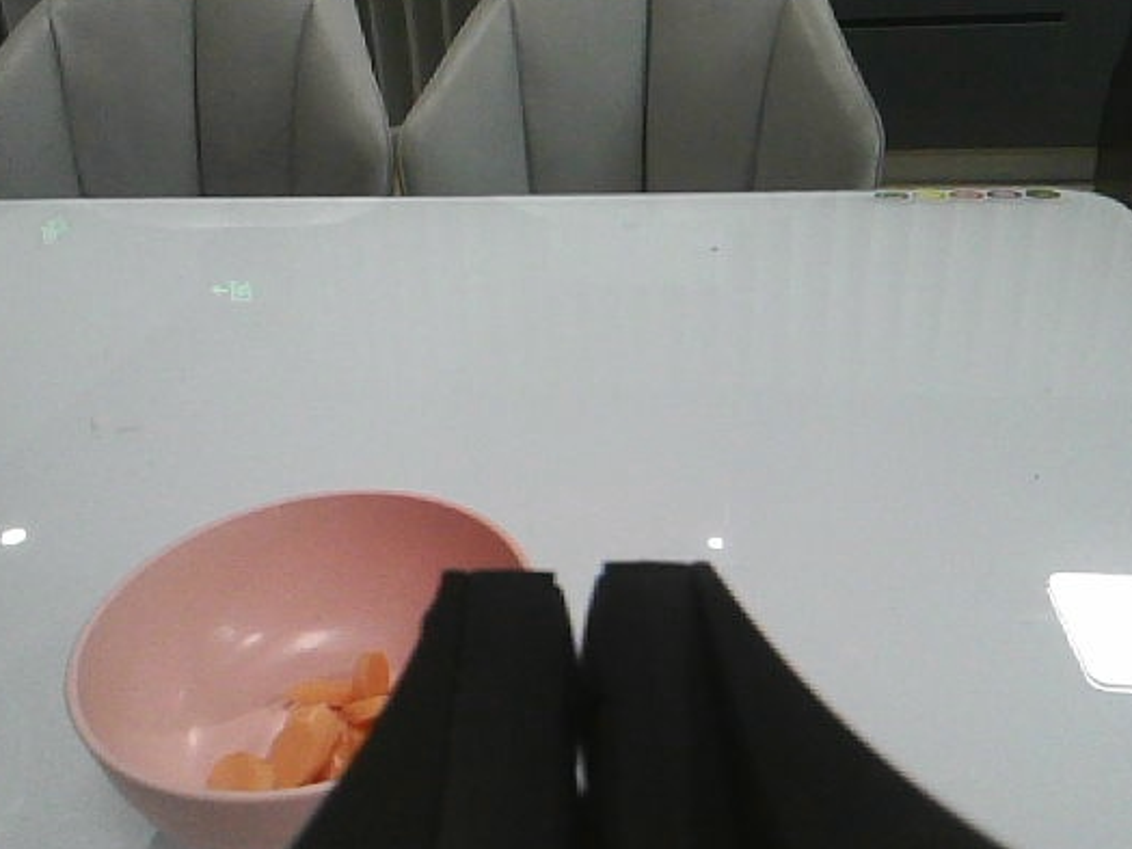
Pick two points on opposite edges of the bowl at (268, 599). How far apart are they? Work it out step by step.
Physical size: about 13.3 cm
Edges: (130, 802), (387, 493)
Apparent size = sqrt((387 - 130)^2 + (802 - 493)^2) = 402 px
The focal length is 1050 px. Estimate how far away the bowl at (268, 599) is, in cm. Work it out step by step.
Distance = focal length * physical size / apparent size = 1050 * 13.3 / 402 = 34.7 cm
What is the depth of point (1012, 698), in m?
0.359
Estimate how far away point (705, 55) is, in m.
1.071
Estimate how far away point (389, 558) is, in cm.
38.8
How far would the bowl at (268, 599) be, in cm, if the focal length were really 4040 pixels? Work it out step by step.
Distance = focal length * physical size / apparent size = 4040 * 13.3 / 402 = 133.7 cm
